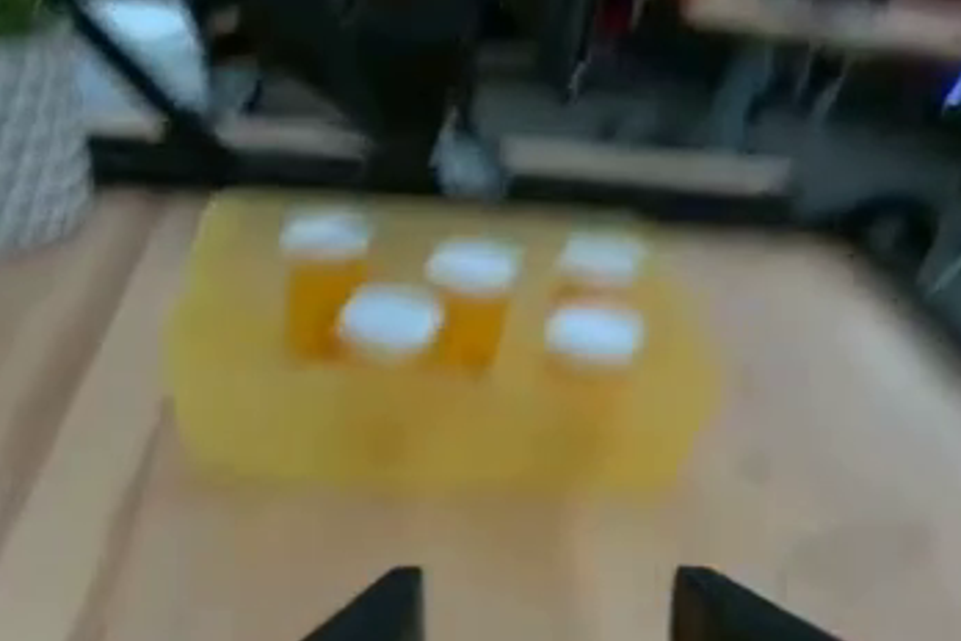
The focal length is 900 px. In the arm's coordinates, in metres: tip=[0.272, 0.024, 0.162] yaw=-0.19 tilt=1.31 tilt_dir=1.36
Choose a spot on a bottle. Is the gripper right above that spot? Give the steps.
Bottle: at (324, 244)
Spot straight below the gripper: below the image
Offset right in the image ≈ -0.075 m
Offset up in the image ≈ 0.361 m
Image right, in the arm's axes = (cos(yaw), sin(yaw)) = (cos(-0.19), sin(-0.19)) = (0.982, -0.189)
Image up, in the arm's axes = (-sin(yaw), cos(yaw)) = (0.189, 0.982)
Move = offset right * image right + offset up * image up = -0.075 * (0.982, -0.189) + 0.361 * (0.189, 0.982) = (-0.005, 0.369) m
Goal = tip + move = (0.272, 0.024) + (-0.005, 0.369) = (0.267, 0.393) m
Length of the move = sqrt((-0.005)^2 + 0.369^2) = 0.369 m
Lined up (within 0.02 m)? 0.369 >= 0.02, so no
